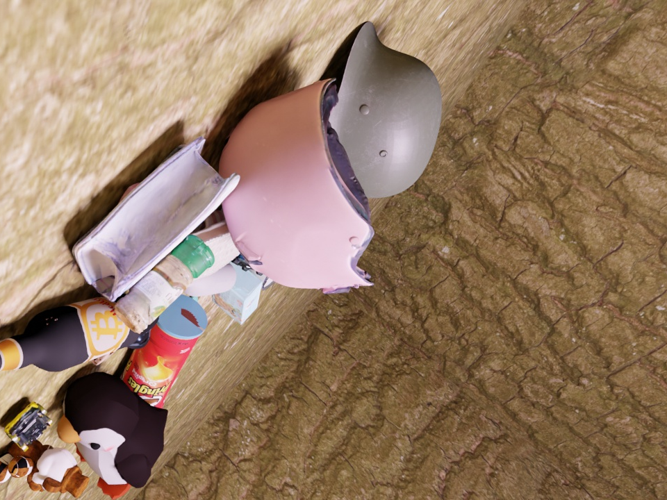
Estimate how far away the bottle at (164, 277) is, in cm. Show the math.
Opposite edges: (123, 321), (206, 244)
Real size parallel to the image plane ≈ 11.5 cm
Apparent size = sqrt((206 - 123)^2 + (321 - 244)^2) = 113 px
Focal length ≈ 640 px
Distance from the camera = focal length * real size / apparent size = 640 * 11.5 / 113 = 65.1 cm
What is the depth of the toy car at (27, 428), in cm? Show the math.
Opposite edges: (12, 441), (45, 409)
Real size parallel to the image plane ≈ 5.4 cm
Apparent size = sqrt((45 - 12)^2 + (441 - 409)^2) = 46 px
Distance from the camera = focal length * real size / apparent size = 640 * 5.4 / 46 = 75.1 cm
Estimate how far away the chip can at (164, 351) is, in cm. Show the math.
Opposite edges: (194, 297), (140, 397)
Real size parallel to the image plane ≈ 17.2 cm
Apparent size = sqrt((194 - 140)^2 + (397 - 297)^2) = 114 px
Distance from the camera = focal length * real size / apparent size = 640 * 17.2 / 114 = 96.6 cm
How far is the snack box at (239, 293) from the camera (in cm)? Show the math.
Opposite edges: (251, 269), (227, 314)
Real size parallel to the image plane ≈ 9.2 cm
Apparent size = sqrt((251 - 227)^2 + (314 - 269)^2) = 51 px
Distance from the camera = focal length * real size / apparent size = 640 * 9.2 / 51 = 115.5 cm
